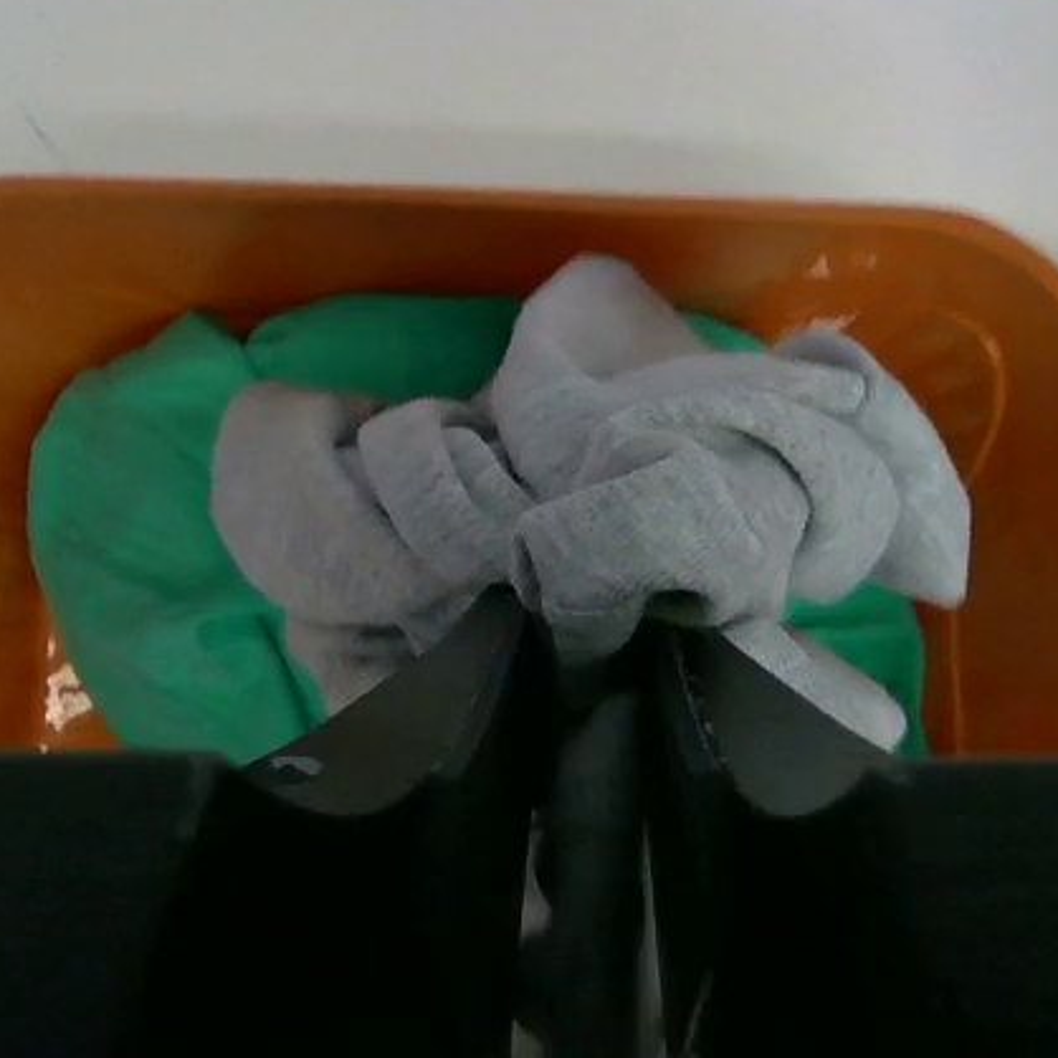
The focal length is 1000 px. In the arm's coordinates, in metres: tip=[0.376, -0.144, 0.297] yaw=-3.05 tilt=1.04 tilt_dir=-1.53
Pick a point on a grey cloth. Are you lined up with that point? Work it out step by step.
Grey cloth: pixel (601, 527)
Where the gripper would land, going straight down: (587, 580)
Gap right in the picture ≈ -0.001 m
Gap up in the picture ≈ 0.005 m
Picture right, in the arm's axes = (cos(yaw), sin(yaw)) = (cos(-3.05), sin(-3.05)) = (-0.996, -0.091)
Picture up, in the arm's axes = (-sin(yaw), cos(yaw)) = (0.091, -0.996)
Move = gap right * picture right + gap up * picture up = -0.001 * (-0.996, -0.091) + 0.005 * (0.091, -0.996) = (0.001, -0.005) m
Goal = tip + move = (0.376, -0.144) + (0.001, -0.005) = (0.377, -0.149) m
Distance to move = sqrt(0.001^2 + (-0.005)^2) = 0.005 m
Lined up (within 0.02 m)? 0.005 < 0.02, so yes
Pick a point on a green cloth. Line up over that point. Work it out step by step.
Green cloth: pixel (173, 641)
Where the gripper would land, going straight down: (587, 580)
Gap right in the picture ≈ -0.121 m
Gap up in the picture ≈ -0.014 m
Picture right, in the arm's axes = (cos(yaw), sin(yaw)) = (cos(-3.05), sin(-3.05)) = (-0.996, -0.091)
Picture up, in the arm's axes = (-sin(yaw), cos(yaw)) = (0.091, -0.996)
Move = gap right * picture right + gap up * picture up = -0.121 * (-0.996, -0.091) + (-0.014) * (0.091, -0.996) = (0.119, 0.025) m
Goal = tip + move = (0.376, -0.144) + (0.119, 0.025) = (0.495, -0.119) m
Distance to move = sqrt(0.119^2 + 0.025^2) = 0.122 m
Lined up to begin with (within 0.02 m)? 0.122 >= 0.02, so no
